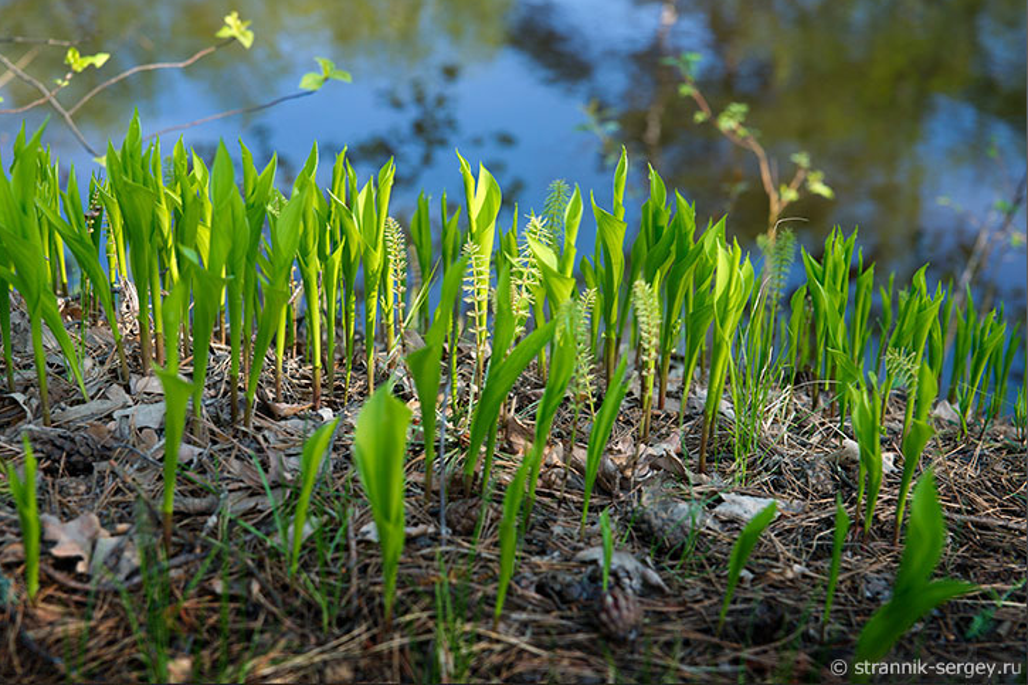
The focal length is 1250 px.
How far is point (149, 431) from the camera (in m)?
0.914
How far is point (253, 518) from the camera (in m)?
0.837
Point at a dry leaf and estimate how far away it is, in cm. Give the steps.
Pixel: (87, 410)
Edges: (53, 419), (122, 403)
Size in the image = √((122 − 53)² + (419 − 403)²) = 71 px
Physical size ≈ 5.4 cm
Distance from the camera = focal length × physical size / size in the image = 1250 × 5.4 / 71 = 95.1 cm
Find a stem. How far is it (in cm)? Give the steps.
Pixel: (40, 365)
Edges: (33, 309), (47, 426)
Size in the image = √((47 − 33)² + (426 − 309)²) = 118 px
Physical size ≈ 8.3 cm
Distance from the camera = focal length × physical size / size in the image = 1250 × 8.3 / 118 = 87.9 cm
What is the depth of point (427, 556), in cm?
81.9
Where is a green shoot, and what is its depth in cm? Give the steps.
Pixel: (384, 475)
Edges: (382, 387), (390, 620)
Size in the image = √((390 − 382)² + (620 − 387)²) = 233 px
Physical size ≈ 13.2 cm
Distance from the camera = focal length × physical size / size in the image = 1250 × 13.2 / 233 = 70.8 cm
